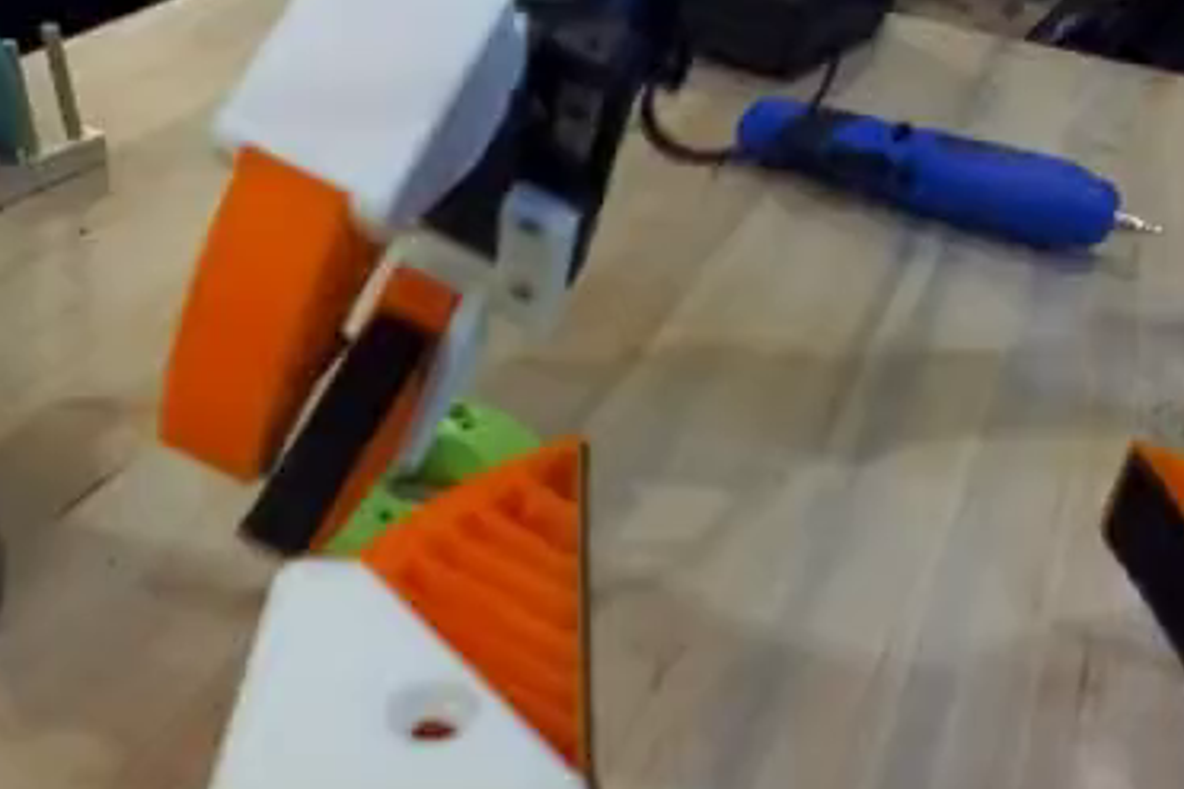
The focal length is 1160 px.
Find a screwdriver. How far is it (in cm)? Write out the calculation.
Location: (984, 186)
Opposite edges: (737, 129), (1160, 229)
Span in pixels = √((1160 - 737)² + (229 - 129)²) = 435 px
Real span ≈ 24.4 cm
Distance = focal length · real span / span in pixels = 1160 · 24.4 / 435 = 65.1 cm
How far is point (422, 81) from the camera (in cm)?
21.7
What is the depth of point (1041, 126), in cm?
76.9
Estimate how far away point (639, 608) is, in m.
0.391
